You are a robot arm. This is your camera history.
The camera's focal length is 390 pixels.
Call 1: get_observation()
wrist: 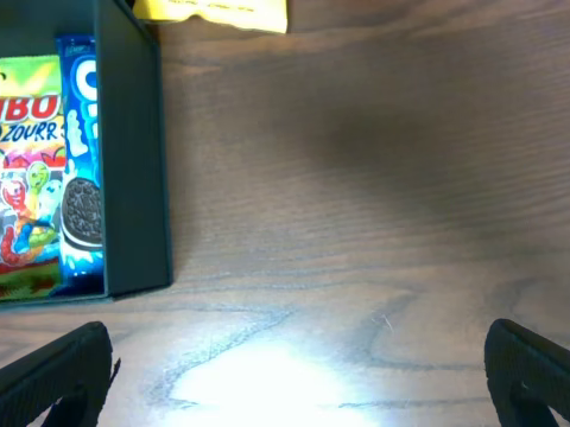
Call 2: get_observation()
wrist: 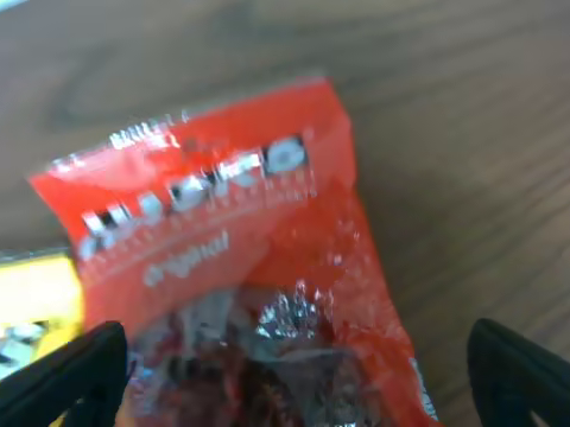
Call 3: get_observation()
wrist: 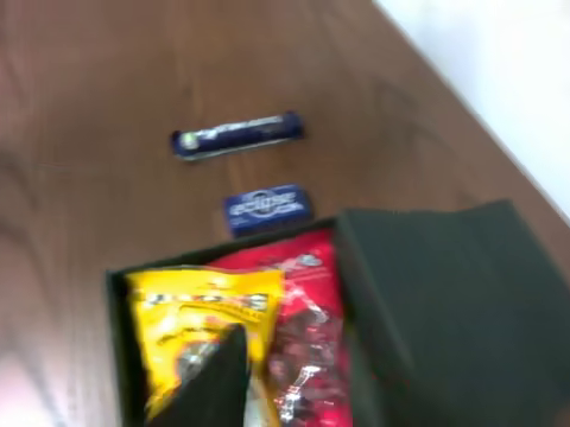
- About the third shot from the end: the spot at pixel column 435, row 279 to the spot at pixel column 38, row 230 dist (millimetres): 272
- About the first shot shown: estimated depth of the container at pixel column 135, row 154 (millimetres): 239
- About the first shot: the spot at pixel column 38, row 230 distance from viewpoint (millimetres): 266
